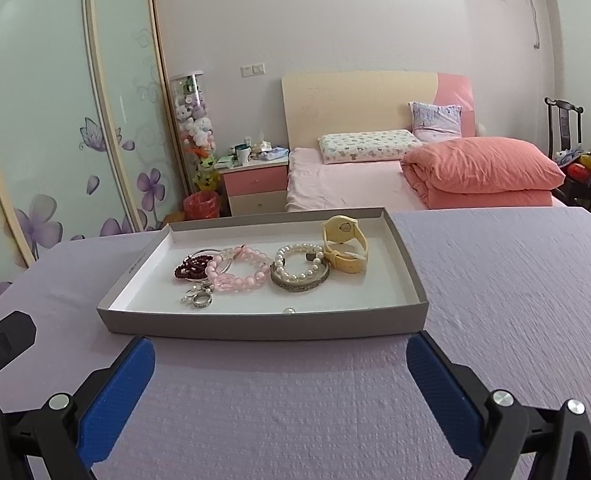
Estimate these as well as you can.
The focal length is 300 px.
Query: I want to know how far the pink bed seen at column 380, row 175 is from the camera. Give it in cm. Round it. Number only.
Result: 154
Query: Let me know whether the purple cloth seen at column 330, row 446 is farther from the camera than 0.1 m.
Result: Yes
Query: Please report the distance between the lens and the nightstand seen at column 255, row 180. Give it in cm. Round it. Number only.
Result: 201
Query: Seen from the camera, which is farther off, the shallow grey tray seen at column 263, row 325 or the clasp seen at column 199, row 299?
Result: clasp
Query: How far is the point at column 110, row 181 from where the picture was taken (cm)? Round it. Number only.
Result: 139
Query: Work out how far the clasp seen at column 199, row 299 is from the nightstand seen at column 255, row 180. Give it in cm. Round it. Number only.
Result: 176
